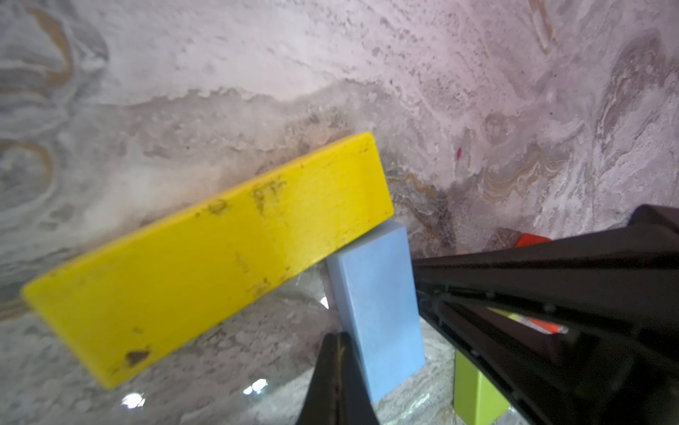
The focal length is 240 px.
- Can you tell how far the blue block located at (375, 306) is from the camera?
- Somewhere near 8.5 centimetres.
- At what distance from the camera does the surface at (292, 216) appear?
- Somewhere near 6.8 centimetres.
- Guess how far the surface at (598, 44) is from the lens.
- About 15.2 centimetres from the camera.
